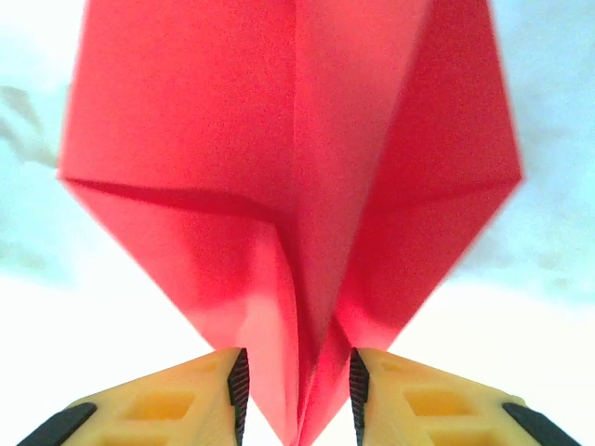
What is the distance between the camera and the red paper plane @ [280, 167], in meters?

0.103 meters.

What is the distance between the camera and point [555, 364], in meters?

0.124 meters.

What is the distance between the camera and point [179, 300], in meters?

0.114 meters.

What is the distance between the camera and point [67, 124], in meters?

0.098 meters.

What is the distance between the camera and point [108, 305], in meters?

0.124 meters.

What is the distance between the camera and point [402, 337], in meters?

0.123 meters.

